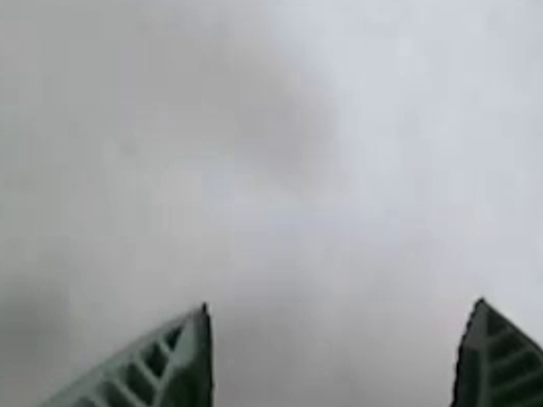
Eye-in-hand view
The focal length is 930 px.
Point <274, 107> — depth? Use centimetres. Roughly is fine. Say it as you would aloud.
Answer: sixteen centimetres
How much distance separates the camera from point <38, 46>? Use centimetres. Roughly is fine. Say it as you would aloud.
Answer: sixteen centimetres
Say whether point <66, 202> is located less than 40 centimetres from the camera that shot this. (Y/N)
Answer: Y
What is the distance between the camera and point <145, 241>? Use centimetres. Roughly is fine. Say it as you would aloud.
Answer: seventeen centimetres
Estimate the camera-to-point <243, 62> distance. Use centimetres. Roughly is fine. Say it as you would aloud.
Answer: sixteen centimetres
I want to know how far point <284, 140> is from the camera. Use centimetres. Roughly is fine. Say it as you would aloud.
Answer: sixteen centimetres
